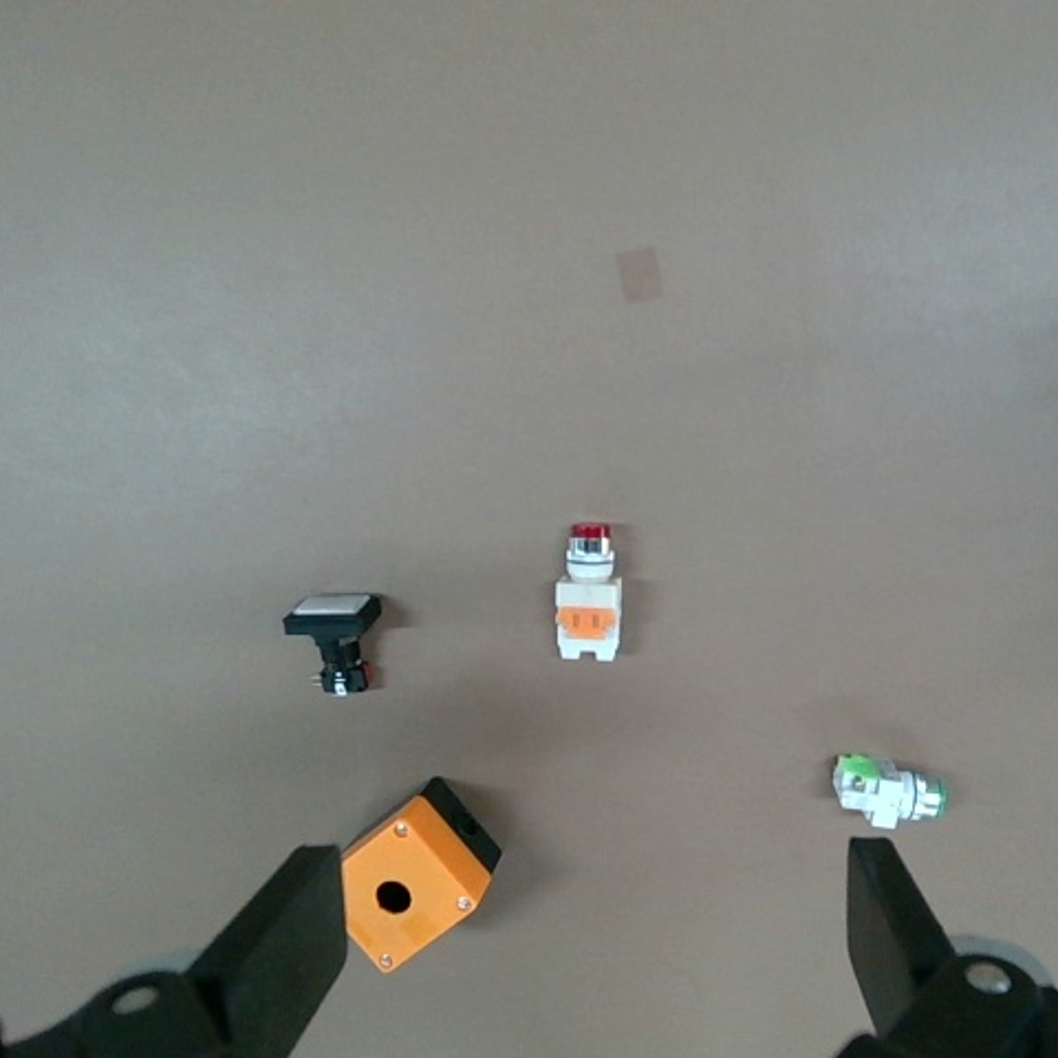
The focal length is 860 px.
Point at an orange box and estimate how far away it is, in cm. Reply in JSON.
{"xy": [411, 871], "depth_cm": 50.7}
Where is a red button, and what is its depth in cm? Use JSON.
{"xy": [587, 596], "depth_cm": 51.4}
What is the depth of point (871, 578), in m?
0.53
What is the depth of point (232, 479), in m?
0.54
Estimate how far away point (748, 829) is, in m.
0.56
